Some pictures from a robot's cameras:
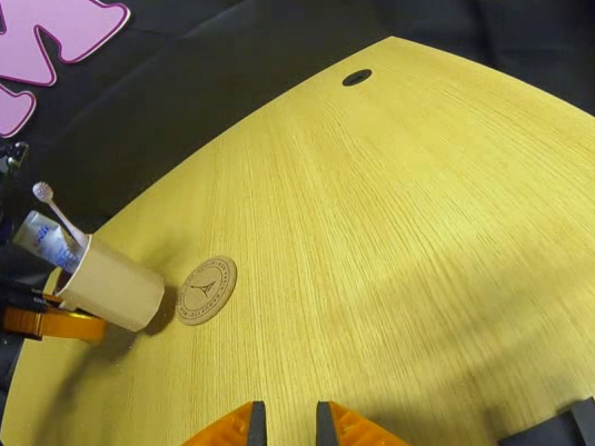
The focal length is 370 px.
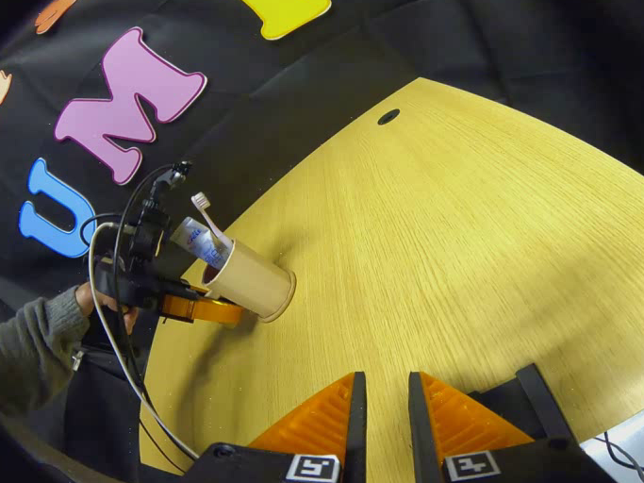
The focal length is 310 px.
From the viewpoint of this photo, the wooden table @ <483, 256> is 20.5 cm away.
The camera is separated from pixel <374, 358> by 22.4 cm.
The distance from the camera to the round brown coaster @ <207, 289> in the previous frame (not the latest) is 36.0 cm.
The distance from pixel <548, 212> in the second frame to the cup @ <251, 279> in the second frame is 31.9 cm.
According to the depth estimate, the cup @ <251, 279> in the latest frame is 35.8 cm from the camera.
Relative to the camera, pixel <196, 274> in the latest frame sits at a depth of 83.3 cm.
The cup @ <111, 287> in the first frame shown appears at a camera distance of 32.2 cm.
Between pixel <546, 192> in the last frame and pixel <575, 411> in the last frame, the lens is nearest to pixel <575, 411> in the last frame.
